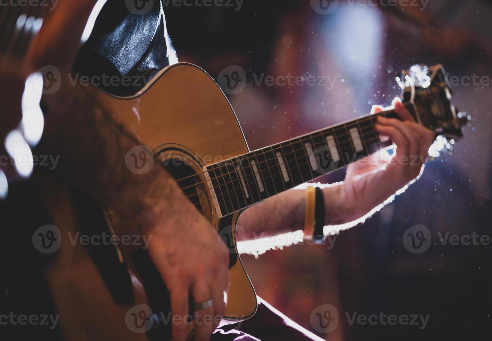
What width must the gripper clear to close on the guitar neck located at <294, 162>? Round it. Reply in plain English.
Probably around 2 inches.
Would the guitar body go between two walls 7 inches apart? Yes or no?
No.
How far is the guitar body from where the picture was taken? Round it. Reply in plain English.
The depth is 18 inches.
